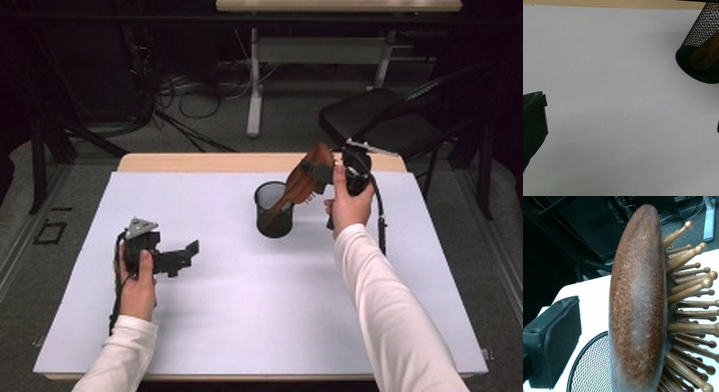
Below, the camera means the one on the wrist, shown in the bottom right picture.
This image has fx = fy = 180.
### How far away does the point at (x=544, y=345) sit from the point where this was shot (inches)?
2.6 inches from the camera.

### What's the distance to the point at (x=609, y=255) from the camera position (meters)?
Roughly 1.675 meters.

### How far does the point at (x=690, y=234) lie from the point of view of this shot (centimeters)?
That's 136.3 centimeters.

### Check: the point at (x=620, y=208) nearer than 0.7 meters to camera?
no

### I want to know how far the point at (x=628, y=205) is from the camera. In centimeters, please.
Maybe 168.3 centimeters.

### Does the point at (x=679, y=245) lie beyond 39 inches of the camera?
yes

